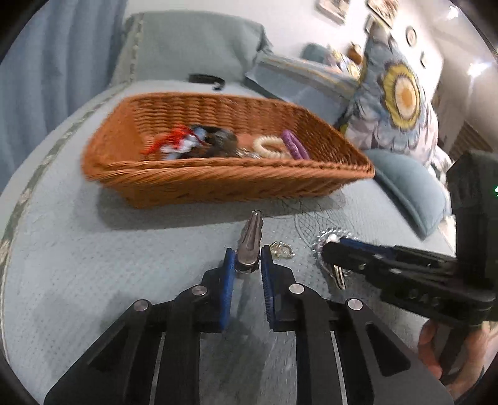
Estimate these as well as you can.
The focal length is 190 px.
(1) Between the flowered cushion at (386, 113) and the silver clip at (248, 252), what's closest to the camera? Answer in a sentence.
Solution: Depth-wise, of the flowered cushion at (386, 113) and the silver clip at (248, 252), the nearer is the silver clip.
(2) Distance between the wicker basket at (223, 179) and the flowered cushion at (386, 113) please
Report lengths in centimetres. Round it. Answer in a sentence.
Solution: A string stretched from the wicker basket at (223, 179) to the flowered cushion at (386, 113) would measure 44 cm.
